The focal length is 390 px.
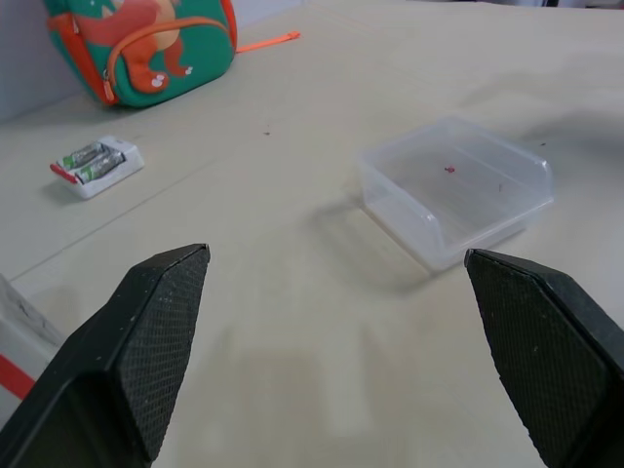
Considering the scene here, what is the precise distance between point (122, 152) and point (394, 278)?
30.9cm

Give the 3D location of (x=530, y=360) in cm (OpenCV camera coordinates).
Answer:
(4.2, 2.4, 7.3)

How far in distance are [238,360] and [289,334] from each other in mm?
33

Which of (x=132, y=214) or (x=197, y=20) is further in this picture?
(x=197, y=20)

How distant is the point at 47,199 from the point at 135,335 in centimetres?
42.0

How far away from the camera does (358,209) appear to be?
31.0 centimetres

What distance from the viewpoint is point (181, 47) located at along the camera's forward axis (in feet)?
1.644

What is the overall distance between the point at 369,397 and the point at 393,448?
2.7 centimetres

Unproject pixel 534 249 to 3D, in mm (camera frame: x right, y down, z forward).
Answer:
(144, 9, 247)

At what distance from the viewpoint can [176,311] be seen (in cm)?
7.8

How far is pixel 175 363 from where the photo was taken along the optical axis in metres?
0.077

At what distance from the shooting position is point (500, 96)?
0.413 m

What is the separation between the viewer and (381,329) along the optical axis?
223mm

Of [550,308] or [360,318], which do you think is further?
[360,318]

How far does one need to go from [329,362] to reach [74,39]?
48.6 cm

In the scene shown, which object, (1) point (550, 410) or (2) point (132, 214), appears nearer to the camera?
(1) point (550, 410)

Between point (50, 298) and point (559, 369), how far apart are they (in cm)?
32.8

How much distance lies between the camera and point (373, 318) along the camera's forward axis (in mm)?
229

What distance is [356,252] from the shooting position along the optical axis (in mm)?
274

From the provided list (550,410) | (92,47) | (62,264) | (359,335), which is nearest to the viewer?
(550,410)

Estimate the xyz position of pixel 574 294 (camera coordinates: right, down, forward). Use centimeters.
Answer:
(4.8, 1.1, 7.0)

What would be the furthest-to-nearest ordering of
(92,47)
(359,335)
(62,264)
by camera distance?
(92,47)
(62,264)
(359,335)

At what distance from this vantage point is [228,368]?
219 mm
